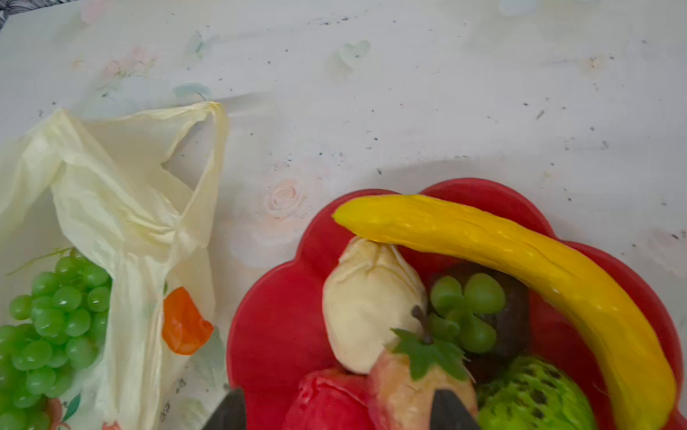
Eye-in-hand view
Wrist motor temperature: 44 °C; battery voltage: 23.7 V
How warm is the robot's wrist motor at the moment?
The wrist motor is at 44 °C.
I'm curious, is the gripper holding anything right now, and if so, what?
No, nothing held
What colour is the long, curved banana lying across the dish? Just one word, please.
Yellow
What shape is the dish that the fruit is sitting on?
The dish is shaped like a flower, with rounded, petal-like edges.
How far away does pixel (122, 342) sit from the point where this was shot?
roughly 10.8 inches
